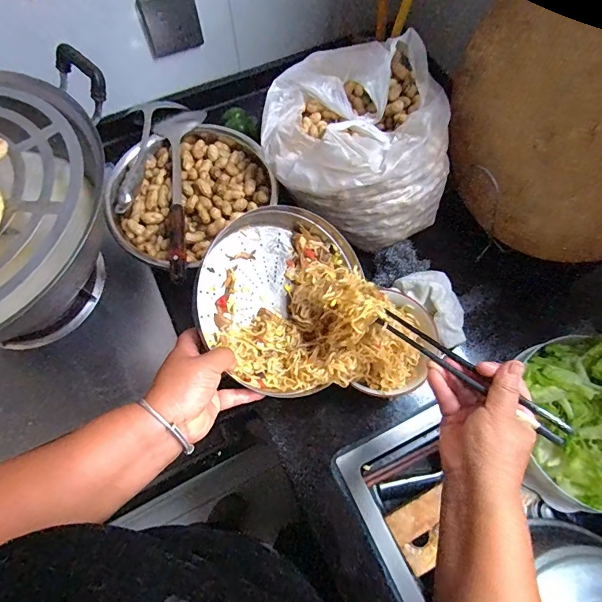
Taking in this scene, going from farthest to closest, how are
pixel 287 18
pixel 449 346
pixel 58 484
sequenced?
pixel 287 18, pixel 449 346, pixel 58 484

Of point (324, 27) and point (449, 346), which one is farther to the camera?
point (324, 27)

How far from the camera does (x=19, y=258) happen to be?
0.388m

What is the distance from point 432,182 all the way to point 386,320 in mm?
247

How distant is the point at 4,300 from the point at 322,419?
397 millimetres

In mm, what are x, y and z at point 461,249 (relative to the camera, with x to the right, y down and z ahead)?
(256, -82, 627)

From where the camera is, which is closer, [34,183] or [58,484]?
[58,484]

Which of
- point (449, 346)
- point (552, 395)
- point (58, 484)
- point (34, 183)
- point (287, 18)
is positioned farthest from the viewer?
point (287, 18)

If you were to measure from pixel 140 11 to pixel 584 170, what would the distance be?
0.631m

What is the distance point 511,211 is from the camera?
1.820 ft

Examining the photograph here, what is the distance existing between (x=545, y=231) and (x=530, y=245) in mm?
31

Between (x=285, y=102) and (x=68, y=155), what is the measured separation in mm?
281

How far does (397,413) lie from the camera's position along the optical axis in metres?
0.554

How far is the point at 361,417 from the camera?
0.550m

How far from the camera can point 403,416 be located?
1.818 ft

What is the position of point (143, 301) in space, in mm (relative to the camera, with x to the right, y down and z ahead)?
(-239, 0, 596)

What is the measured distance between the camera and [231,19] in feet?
2.100

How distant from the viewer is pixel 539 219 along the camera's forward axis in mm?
526

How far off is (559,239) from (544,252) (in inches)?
1.12

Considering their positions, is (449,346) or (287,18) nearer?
(449,346)

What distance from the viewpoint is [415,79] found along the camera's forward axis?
0.553 m

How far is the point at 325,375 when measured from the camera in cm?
45.4

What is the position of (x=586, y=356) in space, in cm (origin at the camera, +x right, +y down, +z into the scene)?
(37.2, 7.3, 51.3)
